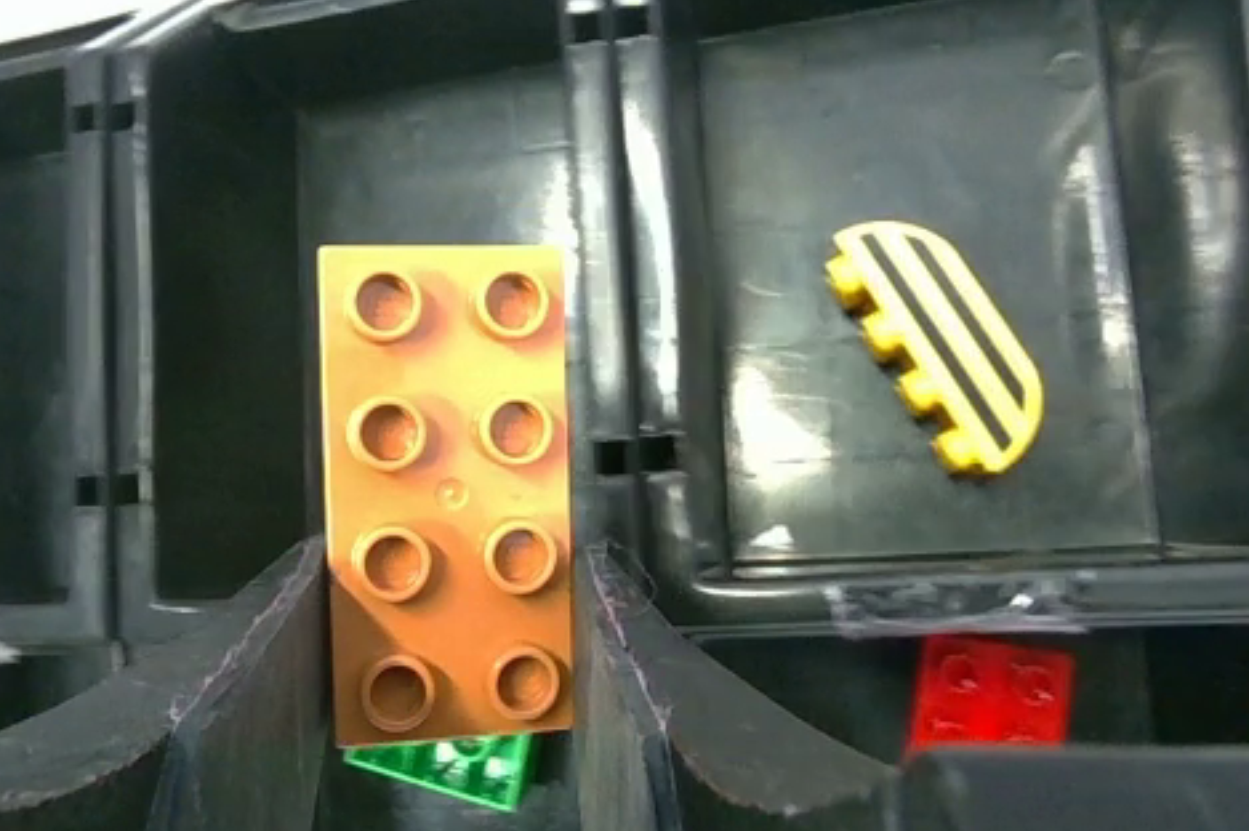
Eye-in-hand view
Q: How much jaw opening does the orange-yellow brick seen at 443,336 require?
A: It's about 3.1 centimetres across.
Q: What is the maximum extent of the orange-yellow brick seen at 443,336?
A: 6.2 centimetres or so.
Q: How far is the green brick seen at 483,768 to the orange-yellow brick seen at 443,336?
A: Best guess: 17.3 centimetres.
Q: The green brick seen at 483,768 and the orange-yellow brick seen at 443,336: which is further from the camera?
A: The green brick is the farther one.
